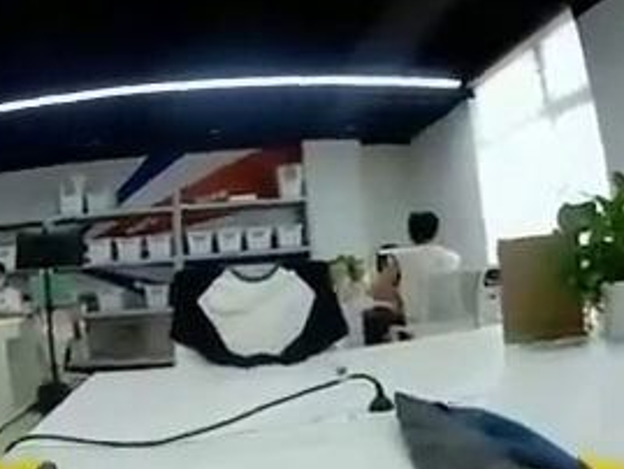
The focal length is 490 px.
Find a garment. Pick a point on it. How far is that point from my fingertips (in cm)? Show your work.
Where the fingertips would meet: pixel (307, 437), depth ≈ 12.4 cm
Garment: pixel (277, 319), depth ≈ 130.7 cm
Ahead = object depth - fingertip depth = 130.7 - 12.4 = 118.3 cm
Right of the fingertips ≈ -10.4 cm
Down from the fingertips ≈ 13.9 cm
Distance = √(ahead² + right² + down²) = √(118.3² + (-10.4)² + 13.9²) = 119.6 cm
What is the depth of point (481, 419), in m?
0.493
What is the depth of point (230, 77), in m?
3.727
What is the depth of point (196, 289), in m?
1.314
